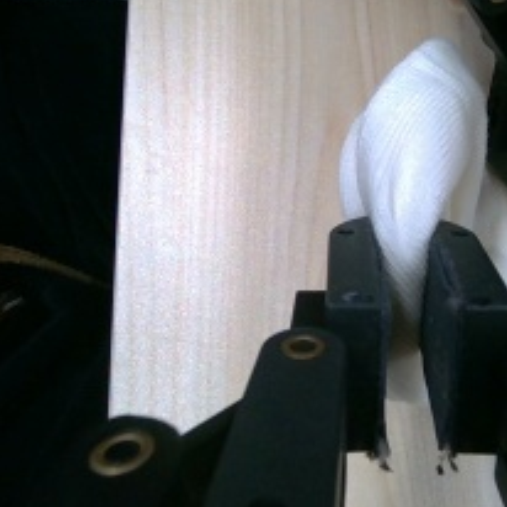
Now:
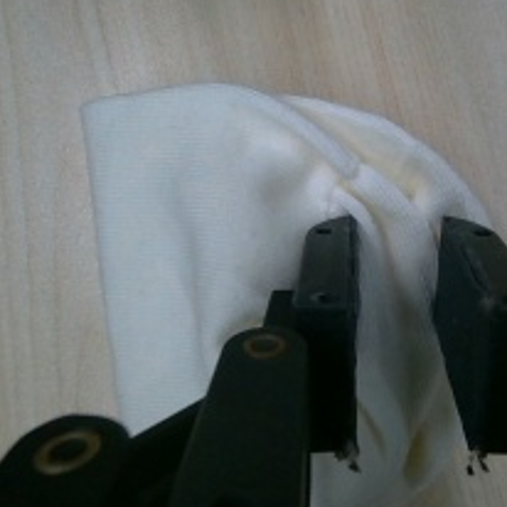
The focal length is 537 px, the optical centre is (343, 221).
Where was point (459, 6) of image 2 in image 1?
out of view
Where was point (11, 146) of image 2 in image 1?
[292, 104]
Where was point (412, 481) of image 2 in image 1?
out of view
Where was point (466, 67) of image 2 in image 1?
out of view
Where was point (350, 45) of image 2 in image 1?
out of view
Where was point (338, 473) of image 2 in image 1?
out of view
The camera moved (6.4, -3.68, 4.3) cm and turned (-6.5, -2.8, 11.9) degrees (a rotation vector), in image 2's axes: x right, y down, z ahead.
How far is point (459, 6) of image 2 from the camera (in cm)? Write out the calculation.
In image 1: out of view, so can't triangulate
Estimated depth ≈ 13.1 cm
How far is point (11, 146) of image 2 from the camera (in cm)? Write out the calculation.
In image 1: (292, 104)
Lens distortion: small
With the camera's turn undone = (292, 104) rotated by (6.5, 2.8, -11.9) degrees = (287, 50)
Parallax in x = 287 - 11 = 276 px
Pixels from centre = 287 - 343 = -56 px
Depth = (focal length * move right - pixels from centre * move ahead) / parallax = (537 * 6.4 - (-56) * 4.3) / 276 = (3436.8 - (-240.8)) / 276 = 3677.6 / 276 = 13.3 cm
